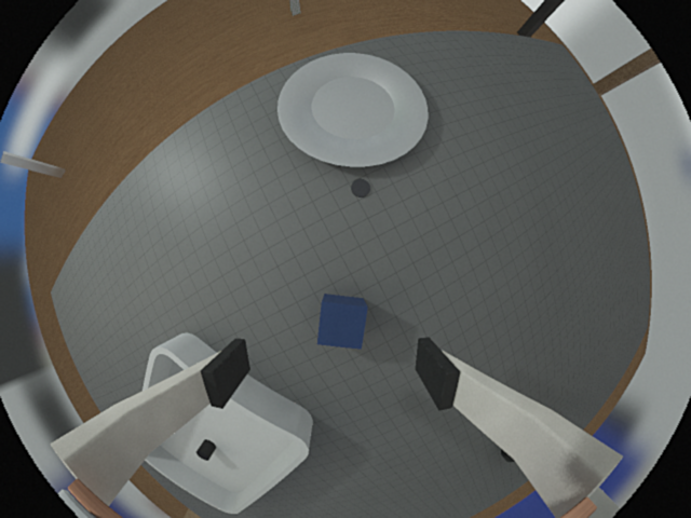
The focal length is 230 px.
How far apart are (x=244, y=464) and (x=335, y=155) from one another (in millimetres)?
415

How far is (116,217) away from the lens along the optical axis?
205 mm

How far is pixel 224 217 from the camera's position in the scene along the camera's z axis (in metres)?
0.21

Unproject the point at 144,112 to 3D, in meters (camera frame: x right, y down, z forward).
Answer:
(-1.588, -1.154, 1.058)

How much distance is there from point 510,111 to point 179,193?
43.8 cm

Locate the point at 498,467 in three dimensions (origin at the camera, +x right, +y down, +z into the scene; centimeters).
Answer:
(28.5, 38.9, 23.4)

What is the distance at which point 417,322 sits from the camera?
0.22 metres

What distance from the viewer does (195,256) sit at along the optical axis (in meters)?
0.21

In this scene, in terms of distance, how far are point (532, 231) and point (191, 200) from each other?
405 mm

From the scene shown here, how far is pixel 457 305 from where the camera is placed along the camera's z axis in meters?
0.22

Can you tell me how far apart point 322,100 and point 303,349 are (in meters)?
0.26

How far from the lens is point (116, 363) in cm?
21.0

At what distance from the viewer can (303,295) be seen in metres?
0.22

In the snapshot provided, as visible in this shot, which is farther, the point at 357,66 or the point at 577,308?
the point at 577,308

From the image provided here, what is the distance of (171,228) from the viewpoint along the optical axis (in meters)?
0.21
